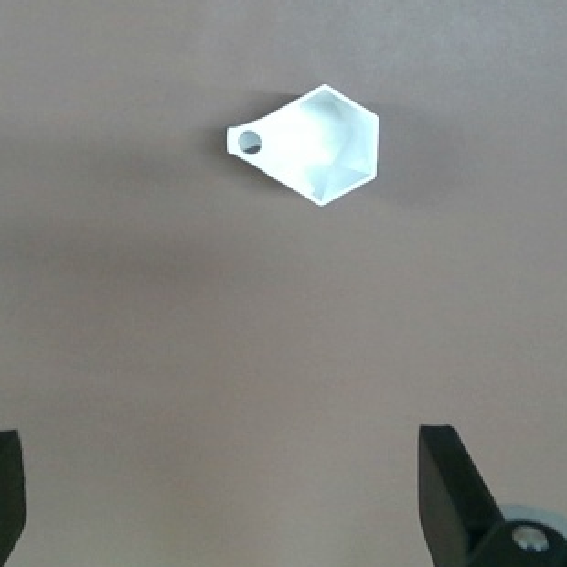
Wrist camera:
The physical width of the white faceted cup located at [313, 149] comes out to 0.103 metres.
